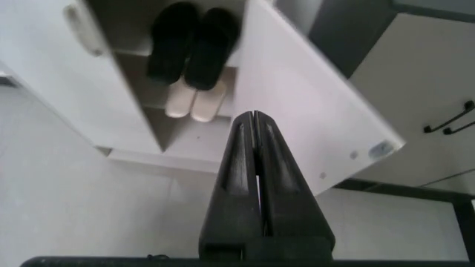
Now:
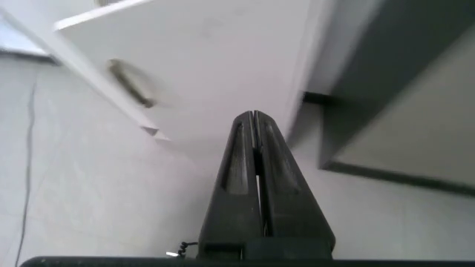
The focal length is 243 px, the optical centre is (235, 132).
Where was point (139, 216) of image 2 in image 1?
[92, 242]
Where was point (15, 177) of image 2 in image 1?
out of view
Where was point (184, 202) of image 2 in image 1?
[142, 222]
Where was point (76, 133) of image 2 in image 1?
[17, 157]
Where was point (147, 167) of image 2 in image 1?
[101, 189]
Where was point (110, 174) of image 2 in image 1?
[58, 199]
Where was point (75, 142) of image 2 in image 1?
[15, 167]
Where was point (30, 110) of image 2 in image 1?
out of view
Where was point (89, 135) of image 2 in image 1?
[34, 158]
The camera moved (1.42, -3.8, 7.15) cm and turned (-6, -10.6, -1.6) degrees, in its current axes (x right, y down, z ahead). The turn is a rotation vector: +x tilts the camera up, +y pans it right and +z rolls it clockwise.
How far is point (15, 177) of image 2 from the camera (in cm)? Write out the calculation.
In image 1: out of view, so can't triangulate
Depth by eye: about 117.2 cm
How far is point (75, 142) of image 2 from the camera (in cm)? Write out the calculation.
In image 1: (15, 167)
Lens distortion: small
Corrected for the turn = (15, 167) rotated by (6, 10.6, 1.6) degrees = (87, 134)
Parallax in x = 87 - 75 = 12 px
Pixels from centre = 87 - 235 = -148 px
Depth = (focal length * move right - pixels from centre * move ahead) / parallax = (243 * 1.42 - (-148) * 7.15) / 12 = (345.06 - (-1058.2)) / 12 = 1403.26 / 12 = 116.9 cm
